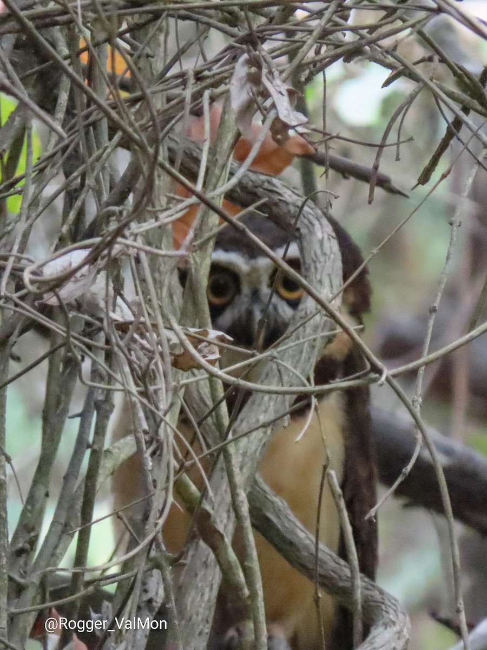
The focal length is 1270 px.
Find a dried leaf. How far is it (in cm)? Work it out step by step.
Location: (174, 342)
Endpoints: (116, 328), (219, 353)
Size in pixels = sqrt((219 - 116)**2 + (353 - 328)**2) = 106 px
Physical size ~ 7.3 cm
Distance from the camera = focal length * physical size / size in pixels = 1270 * 7.3 / 106 = 87.5 cm
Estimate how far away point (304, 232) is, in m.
1.09
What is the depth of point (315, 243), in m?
1.08
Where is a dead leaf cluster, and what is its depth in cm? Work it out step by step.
Location: (263, 97)
Endpoints: (237, 60), (289, 136)
Size in pixels = sqrt((289 - 237)**2 + (136 - 60)**2) = 92 px
Physical size ~ 6.2 cm
Distance from the camera = focal length * physical size / size in pixels = 1270 * 6.2 / 92 = 85.6 cm
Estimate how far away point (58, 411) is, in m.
0.98
